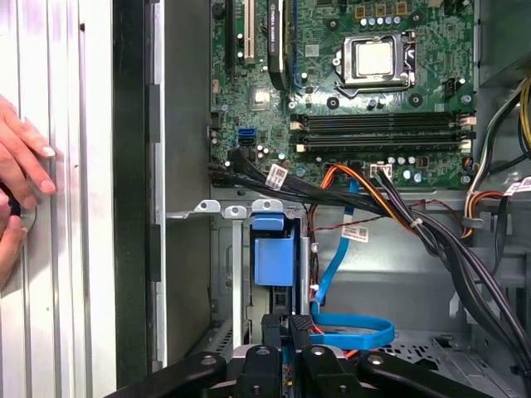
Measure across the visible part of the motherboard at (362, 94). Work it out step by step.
Physical size ≈ 24.6 cm
Edges: (211, 94), (474, 94)
Size in the image = 474 − 211 = 263 px
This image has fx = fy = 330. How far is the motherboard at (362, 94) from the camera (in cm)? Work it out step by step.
Depth = focal length × physical size / size in the image = 330 × 24.6 / 263 = 30.9 cm
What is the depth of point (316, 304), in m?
0.253
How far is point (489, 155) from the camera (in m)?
0.290
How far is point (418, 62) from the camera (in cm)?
30.2
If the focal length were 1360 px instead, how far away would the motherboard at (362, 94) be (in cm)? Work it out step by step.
Depth = focal length × physical size / size in the image = 1360 × 24.6 / 263 = 127.2 cm
